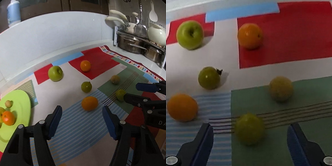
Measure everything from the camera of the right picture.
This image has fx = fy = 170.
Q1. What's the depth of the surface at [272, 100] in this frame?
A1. It's about 7.9 inches away.

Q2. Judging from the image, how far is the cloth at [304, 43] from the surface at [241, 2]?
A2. Straight line: 7.2 inches.

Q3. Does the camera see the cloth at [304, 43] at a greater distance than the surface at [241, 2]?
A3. No.

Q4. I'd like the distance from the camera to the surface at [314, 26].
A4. Somewhere near 11.8 inches.

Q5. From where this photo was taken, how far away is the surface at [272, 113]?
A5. About 7.4 inches.

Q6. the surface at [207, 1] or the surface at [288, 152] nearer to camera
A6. It looks like the surface at [288, 152] is nearer.

